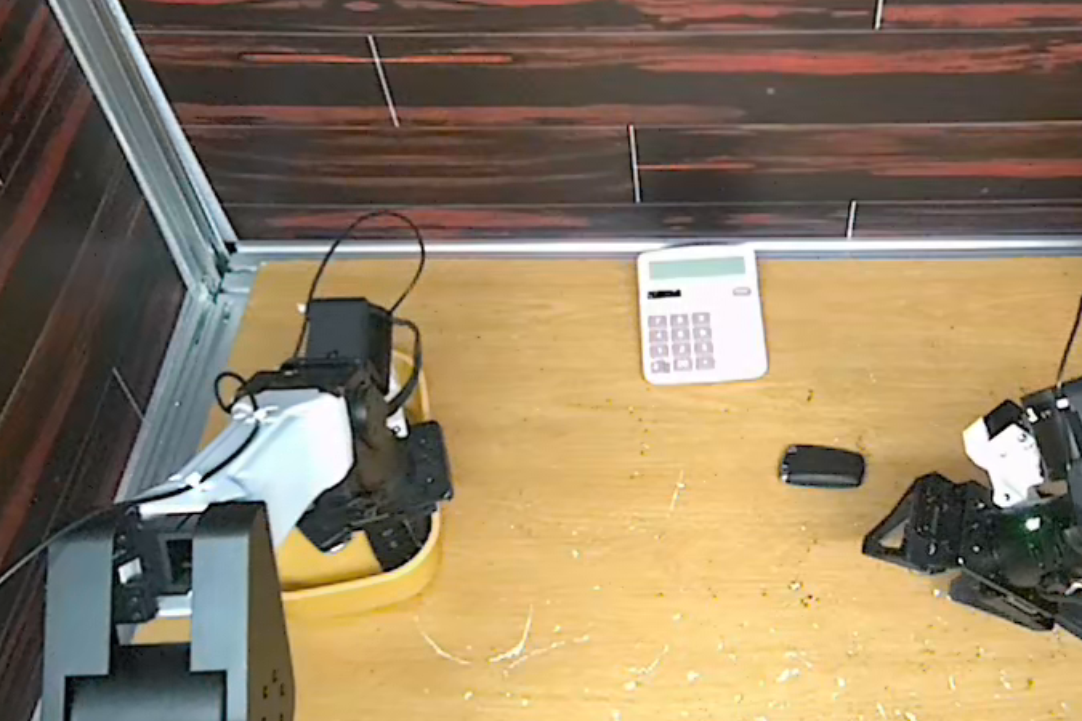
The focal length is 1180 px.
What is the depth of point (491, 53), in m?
1.058
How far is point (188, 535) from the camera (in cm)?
55.1
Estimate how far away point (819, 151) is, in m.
1.169
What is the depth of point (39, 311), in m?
0.987
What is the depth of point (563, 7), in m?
1.011
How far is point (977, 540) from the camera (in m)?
0.794
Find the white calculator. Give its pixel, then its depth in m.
(699, 306), 1.161 m
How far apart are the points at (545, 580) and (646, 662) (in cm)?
11.7
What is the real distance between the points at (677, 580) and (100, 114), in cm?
68.0
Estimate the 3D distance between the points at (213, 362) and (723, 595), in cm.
56.5
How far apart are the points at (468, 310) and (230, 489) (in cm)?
64.1
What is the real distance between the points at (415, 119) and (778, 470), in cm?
48.4
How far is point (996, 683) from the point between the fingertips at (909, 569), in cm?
13.0
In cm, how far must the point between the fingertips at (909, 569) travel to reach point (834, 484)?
17.5
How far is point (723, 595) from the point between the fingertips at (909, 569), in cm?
17.7
